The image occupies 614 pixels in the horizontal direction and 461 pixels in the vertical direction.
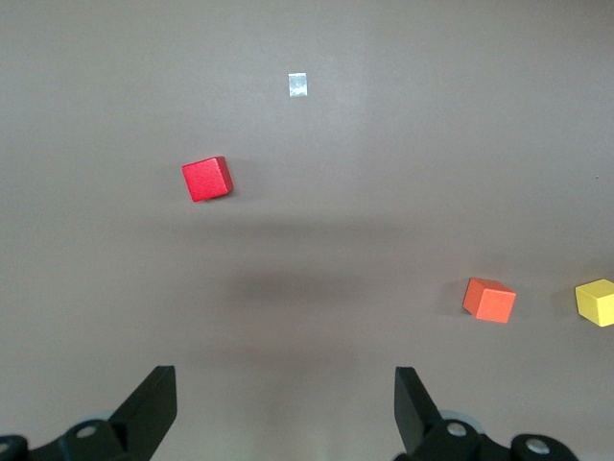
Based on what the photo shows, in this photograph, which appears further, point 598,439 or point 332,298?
point 598,439

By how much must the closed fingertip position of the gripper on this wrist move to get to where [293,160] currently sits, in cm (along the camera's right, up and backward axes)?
(-1.4, 16.8, -37.0)

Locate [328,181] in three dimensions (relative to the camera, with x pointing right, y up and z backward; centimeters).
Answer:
(2.7, 7.8, -54.3)

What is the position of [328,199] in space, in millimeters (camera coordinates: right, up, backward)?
(27, 52, -549)

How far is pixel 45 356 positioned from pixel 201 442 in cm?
29.0

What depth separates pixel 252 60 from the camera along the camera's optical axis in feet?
1.649

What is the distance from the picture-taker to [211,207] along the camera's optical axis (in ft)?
1.789

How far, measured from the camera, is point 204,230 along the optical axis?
552mm

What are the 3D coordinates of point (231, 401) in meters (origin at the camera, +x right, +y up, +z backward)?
(-0.131, -0.279, -0.618)

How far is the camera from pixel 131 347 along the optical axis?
589 millimetres

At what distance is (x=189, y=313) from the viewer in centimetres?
58.0

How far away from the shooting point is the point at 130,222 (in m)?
0.545

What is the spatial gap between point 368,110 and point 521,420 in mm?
592

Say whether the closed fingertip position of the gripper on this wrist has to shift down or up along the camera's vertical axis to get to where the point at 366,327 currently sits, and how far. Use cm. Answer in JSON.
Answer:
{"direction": "down", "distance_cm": 8.6}

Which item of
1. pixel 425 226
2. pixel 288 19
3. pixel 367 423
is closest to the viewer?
pixel 288 19

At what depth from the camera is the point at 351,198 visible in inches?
21.65

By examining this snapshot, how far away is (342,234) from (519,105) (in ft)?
1.033

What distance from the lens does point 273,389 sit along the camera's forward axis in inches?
24.24

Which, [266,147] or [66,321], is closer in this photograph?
[266,147]

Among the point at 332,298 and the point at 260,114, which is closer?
the point at 260,114

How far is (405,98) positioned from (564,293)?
0.407 m

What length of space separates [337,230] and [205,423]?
39.6 centimetres

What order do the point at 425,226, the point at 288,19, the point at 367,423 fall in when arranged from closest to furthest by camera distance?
the point at 288,19, the point at 425,226, the point at 367,423

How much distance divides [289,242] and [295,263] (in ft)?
0.112

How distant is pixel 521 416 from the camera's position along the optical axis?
0.647 meters

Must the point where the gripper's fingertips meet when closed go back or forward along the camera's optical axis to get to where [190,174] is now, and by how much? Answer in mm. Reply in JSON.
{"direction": "forward", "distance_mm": 324}

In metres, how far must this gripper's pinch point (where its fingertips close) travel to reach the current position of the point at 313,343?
0.450
